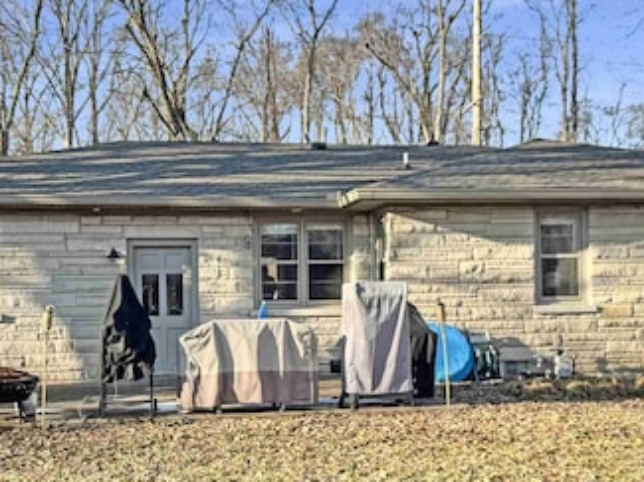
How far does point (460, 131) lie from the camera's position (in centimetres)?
3270

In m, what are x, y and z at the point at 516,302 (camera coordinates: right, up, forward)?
(2.79, -0.89, 12.89)

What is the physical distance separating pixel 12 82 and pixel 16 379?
22504 mm

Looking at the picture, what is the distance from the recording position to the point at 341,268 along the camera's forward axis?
531 inches

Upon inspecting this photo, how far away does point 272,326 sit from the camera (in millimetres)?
10051

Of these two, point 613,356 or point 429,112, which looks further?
point 429,112

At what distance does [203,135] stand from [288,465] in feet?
82.4

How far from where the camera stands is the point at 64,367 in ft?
40.3

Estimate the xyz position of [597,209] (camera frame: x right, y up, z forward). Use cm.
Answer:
(403, 45, 1326)

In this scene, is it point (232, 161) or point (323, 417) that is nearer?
point (323, 417)

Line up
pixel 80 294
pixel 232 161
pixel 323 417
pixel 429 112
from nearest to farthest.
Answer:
1. pixel 323 417
2. pixel 80 294
3. pixel 232 161
4. pixel 429 112

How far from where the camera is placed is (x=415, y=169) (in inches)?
577

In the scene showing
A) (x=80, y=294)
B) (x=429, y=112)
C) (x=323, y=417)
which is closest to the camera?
(x=323, y=417)

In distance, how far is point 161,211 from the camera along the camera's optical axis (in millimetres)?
12715

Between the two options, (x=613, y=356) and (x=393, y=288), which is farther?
(x=613, y=356)

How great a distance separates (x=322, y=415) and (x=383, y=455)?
2304mm

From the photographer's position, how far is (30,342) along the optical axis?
12210 millimetres

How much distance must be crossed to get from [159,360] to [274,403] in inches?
134

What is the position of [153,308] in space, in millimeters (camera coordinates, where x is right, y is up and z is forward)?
(-2455, -983, 12813)

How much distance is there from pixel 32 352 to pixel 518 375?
6.90 metres

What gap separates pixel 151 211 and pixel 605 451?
736 centimetres

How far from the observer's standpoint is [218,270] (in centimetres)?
1289

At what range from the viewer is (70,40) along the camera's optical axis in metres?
29.4
